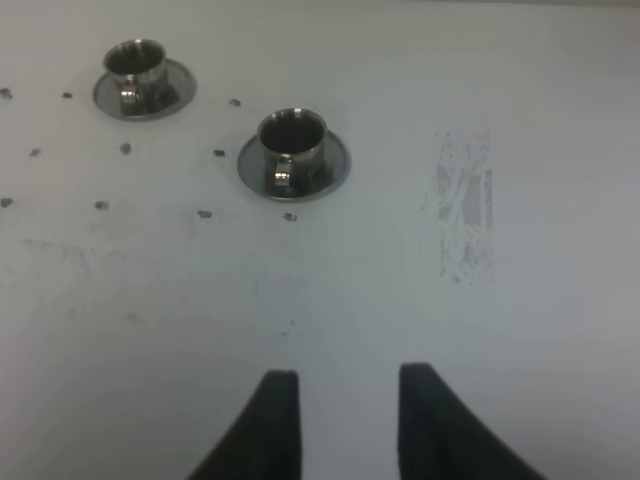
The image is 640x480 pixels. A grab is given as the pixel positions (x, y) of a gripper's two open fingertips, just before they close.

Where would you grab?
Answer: [[242, 159], [341, 158]]

